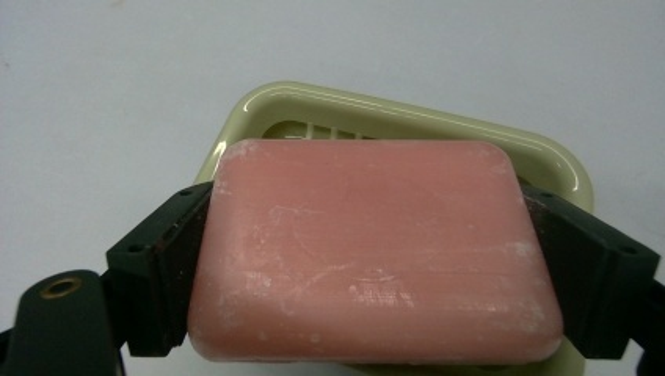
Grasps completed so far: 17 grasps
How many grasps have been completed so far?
So far, 17 grasps have been completed.
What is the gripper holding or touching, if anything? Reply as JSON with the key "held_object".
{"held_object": "pink bar of soap"}
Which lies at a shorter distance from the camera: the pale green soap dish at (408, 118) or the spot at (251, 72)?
The pale green soap dish at (408, 118).
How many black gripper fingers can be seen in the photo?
Two black gripper fingers can be seen.
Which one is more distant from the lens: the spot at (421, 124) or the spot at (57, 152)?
The spot at (57, 152).
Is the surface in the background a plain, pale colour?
Yes, the background surface is plain and pale.
